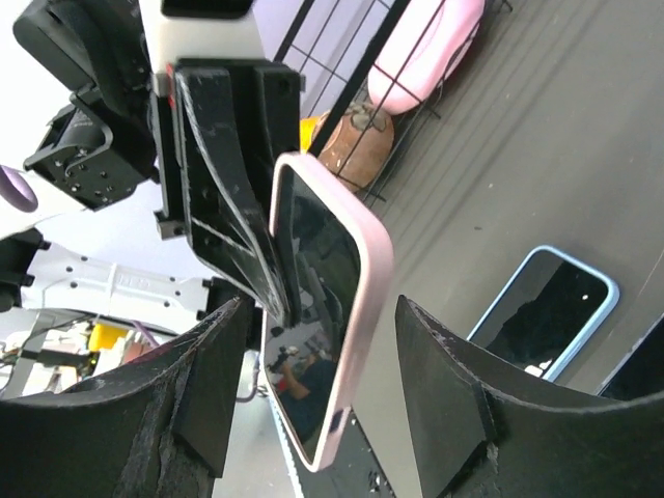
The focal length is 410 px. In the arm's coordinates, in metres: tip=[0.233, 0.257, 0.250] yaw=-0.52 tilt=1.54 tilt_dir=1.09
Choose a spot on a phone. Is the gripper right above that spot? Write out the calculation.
Phone: pixel (323, 281)
Where the gripper would land: (330, 311)
Gap right in the picture ≈ 0.001 m
Gap up in the picture ≈ 0.011 m
Picture right, in the arm's axes = (cos(yaw), sin(yaw)) = (cos(-0.52), sin(-0.52)) = (0.868, -0.497)
Picture up, in the arm's axes = (-sin(yaw), cos(yaw)) = (0.497, 0.868)
Move = gap right × picture right + gap up × picture up = 0.001 × (0.868, -0.497) + 0.011 × (0.497, 0.868) = (0.006, 0.009) m
New position = tip + move = (0.233, 0.257) + (0.006, 0.009) = (0.239, 0.266) m
Length of the move = √(0.006² + 0.009²) = 0.011 m
Lined up (within 0.02 m)? 0.011 < 0.02, so yes
